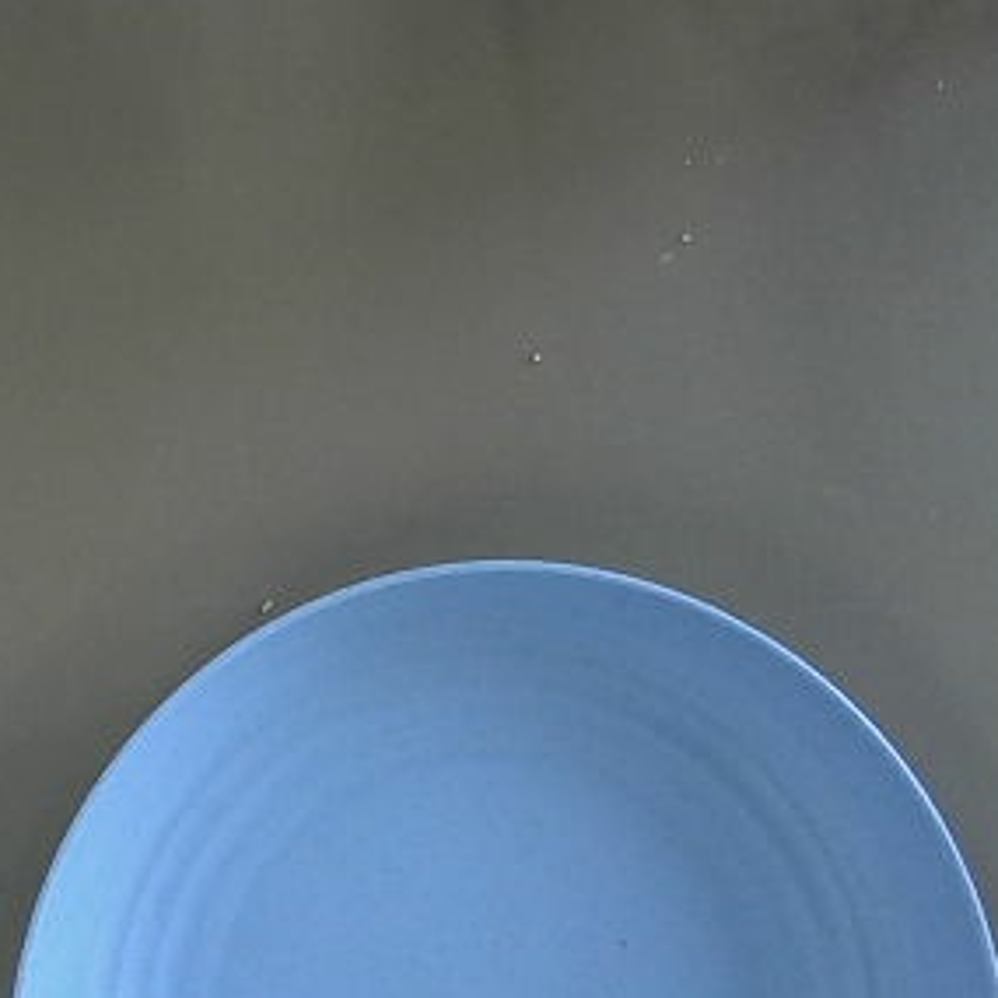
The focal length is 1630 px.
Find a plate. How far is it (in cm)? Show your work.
Location: (509, 933)
Edges: (33, 924), (985, 924)
Apparent size = 985 - 33 = 952 px
Physical size: about 21.9 cm
Distance = focal length * physical size / apparent size = 1630 * 21.9 / 952 = 37.5 cm
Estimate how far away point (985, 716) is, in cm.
40.5
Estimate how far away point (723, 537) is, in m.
0.41
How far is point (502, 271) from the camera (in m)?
0.41
